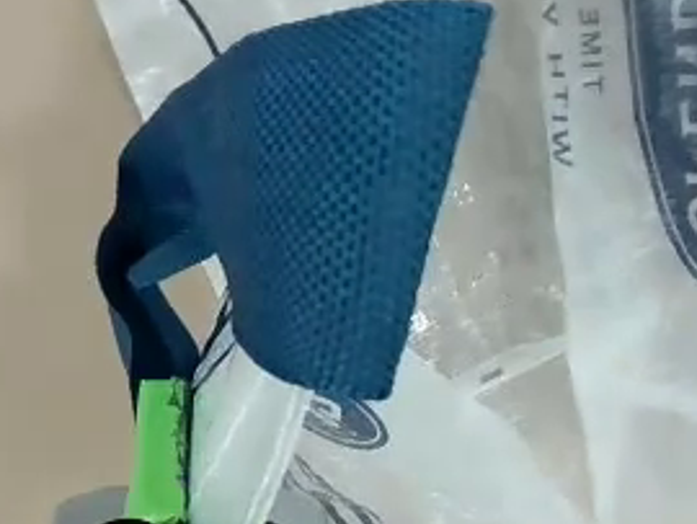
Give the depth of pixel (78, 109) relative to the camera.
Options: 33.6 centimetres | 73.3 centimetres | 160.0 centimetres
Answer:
33.6 centimetres
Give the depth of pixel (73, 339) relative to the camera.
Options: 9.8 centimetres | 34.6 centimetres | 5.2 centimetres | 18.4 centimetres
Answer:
34.6 centimetres
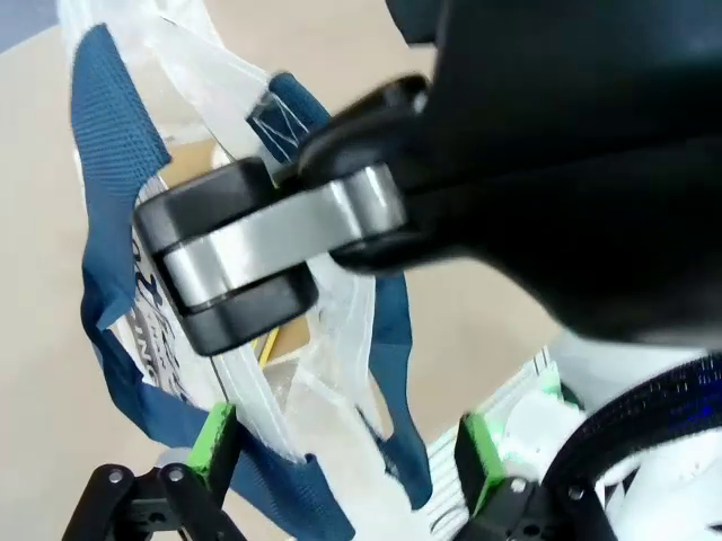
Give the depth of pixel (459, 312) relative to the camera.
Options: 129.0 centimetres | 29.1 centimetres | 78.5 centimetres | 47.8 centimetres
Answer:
47.8 centimetres
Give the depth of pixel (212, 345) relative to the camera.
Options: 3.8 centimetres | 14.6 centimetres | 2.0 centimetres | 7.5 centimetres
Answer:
7.5 centimetres
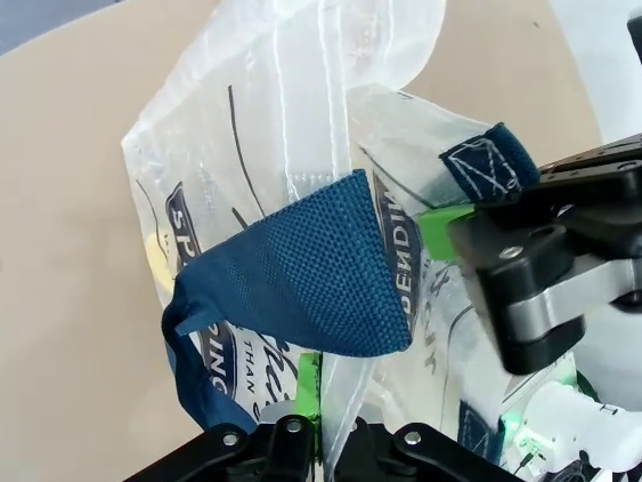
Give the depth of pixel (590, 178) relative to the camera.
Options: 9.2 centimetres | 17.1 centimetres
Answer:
9.2 centimetres
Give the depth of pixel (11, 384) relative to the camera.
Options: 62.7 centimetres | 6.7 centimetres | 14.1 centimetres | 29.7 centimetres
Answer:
29.7 centimetres
